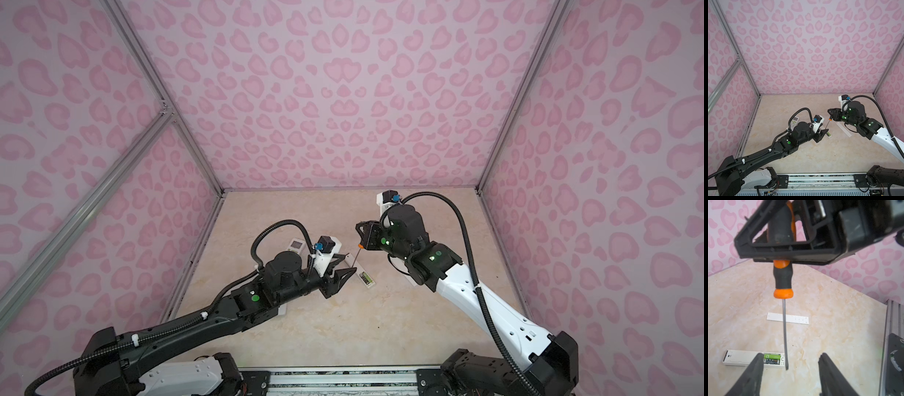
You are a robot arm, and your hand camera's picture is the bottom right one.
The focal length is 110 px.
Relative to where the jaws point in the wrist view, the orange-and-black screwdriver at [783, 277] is 5.5 cm up.
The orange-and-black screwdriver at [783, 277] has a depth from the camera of 10.2 cm.
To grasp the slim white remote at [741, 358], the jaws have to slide left.
